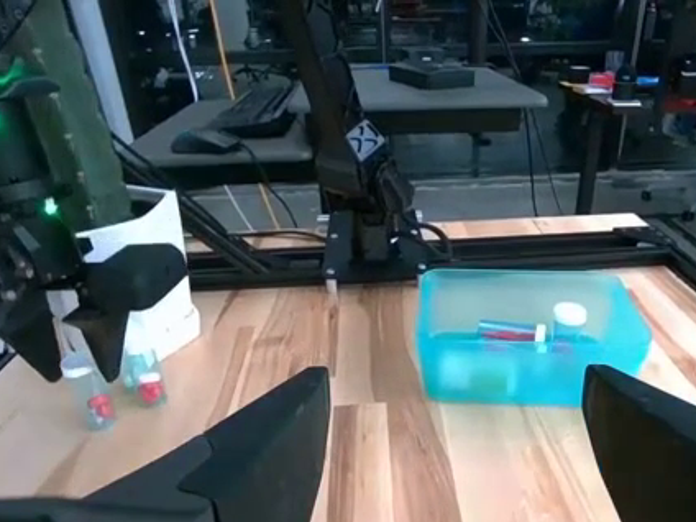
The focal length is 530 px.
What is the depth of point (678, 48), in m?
1.970
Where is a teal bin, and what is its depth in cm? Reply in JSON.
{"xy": [480, 368], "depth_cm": 41.6}
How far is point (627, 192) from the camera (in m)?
3.322
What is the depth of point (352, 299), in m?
0.585
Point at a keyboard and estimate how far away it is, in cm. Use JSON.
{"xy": [258, 117], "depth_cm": 103.6}
